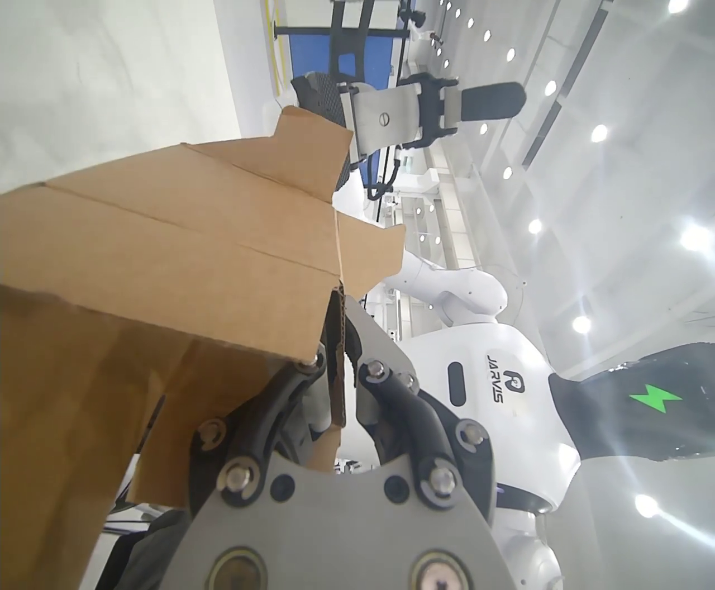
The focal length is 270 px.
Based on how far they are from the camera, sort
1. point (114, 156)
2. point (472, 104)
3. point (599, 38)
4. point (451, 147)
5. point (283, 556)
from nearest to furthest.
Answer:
1. point (283, 556)
2. point (472, 104)
3. point (114, 156)
4. point (599, 38)
5. point (451, 147)

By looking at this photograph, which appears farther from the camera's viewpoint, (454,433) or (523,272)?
(523,272)

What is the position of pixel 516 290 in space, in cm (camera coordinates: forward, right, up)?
(489.7, 325.4, 17.8)

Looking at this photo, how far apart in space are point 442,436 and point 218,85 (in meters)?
0.63

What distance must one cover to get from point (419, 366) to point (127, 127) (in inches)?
20.15

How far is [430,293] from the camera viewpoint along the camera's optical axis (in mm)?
581

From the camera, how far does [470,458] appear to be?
0.07 m

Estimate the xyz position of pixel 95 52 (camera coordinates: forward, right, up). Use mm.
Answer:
(224, -238, 238)

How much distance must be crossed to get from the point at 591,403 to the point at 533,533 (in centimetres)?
22.6

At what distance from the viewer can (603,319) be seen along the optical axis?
138.33 inches

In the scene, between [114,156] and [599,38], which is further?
[599,38]

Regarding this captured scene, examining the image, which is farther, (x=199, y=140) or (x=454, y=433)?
(x=199, y=140)

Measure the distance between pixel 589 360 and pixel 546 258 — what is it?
5.673 ft

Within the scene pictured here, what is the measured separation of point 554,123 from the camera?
4.12m

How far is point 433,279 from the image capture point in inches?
22.33

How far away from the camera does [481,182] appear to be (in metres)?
5.66

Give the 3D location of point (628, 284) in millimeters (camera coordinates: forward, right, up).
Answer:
(3209, 3706, 204)

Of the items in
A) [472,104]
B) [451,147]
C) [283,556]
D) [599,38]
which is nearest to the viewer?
[283,556]

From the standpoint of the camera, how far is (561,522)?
12.105ft

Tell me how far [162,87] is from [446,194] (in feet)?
22.41

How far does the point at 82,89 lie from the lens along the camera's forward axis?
0.22m

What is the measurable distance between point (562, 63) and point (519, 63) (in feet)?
2.92

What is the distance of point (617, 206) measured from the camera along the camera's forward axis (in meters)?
3.31
